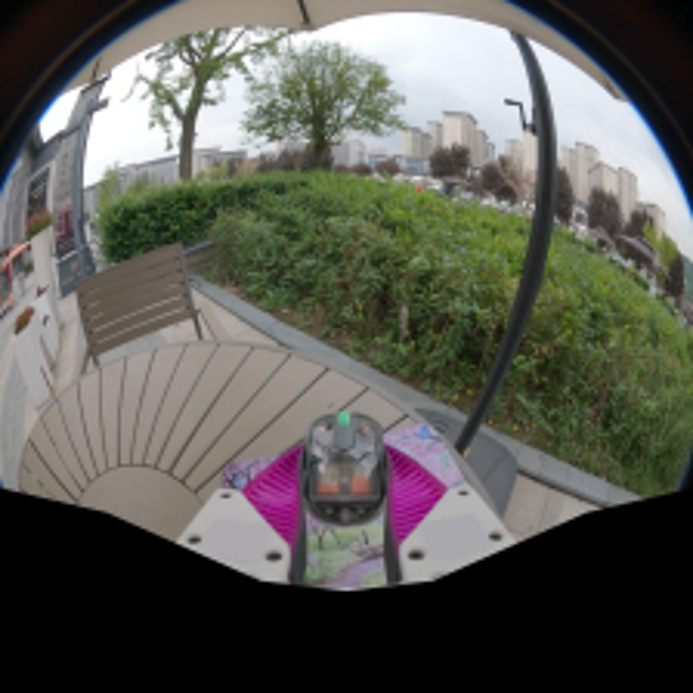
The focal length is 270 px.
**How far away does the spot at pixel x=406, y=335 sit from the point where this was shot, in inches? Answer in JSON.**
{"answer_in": 62.4}

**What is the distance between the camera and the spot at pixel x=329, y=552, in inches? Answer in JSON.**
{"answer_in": 7.9}

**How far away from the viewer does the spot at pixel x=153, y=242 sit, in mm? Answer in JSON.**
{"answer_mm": 2440}

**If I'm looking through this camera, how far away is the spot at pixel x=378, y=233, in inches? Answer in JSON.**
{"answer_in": 66.9}

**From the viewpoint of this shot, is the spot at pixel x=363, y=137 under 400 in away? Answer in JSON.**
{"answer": true}

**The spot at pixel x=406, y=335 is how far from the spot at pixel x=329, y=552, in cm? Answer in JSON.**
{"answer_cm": 145.5}

